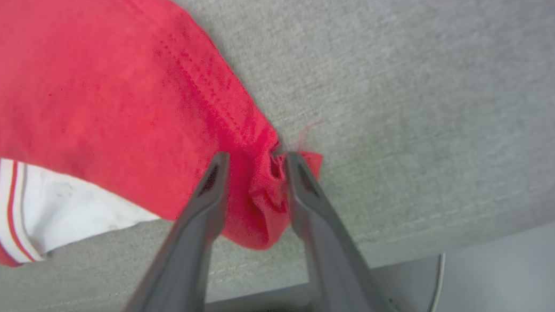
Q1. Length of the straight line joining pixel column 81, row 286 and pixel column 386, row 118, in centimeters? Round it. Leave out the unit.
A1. 18

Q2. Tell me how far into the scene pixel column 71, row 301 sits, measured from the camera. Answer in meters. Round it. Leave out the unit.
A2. 0.15

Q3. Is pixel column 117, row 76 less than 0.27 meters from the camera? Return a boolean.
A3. True

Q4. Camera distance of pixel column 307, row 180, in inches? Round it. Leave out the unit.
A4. 4

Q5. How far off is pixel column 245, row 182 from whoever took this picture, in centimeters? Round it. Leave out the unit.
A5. 12

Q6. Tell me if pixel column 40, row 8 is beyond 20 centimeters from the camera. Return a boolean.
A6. False

